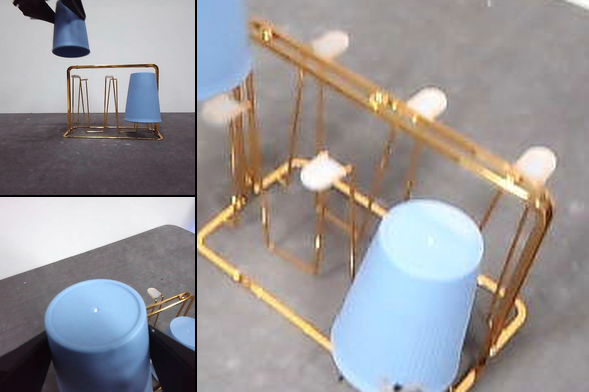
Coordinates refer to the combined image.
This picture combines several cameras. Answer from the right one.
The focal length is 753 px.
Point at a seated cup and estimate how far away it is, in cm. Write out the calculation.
Pixel: (410, 304)
Endpoints: (352, 285), (471, 315)
Apparent span = √((471 − 352)² + (315 − 285)²) = 123 px
Actual span ≈ 6.8 cm
Distance from the camera = focal length × actual span ÷ apparent span = 753 × 6.8 ÷ 123 = 41.6 cm
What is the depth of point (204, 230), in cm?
58.5
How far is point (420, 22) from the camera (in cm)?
76.1
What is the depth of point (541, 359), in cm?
52.8
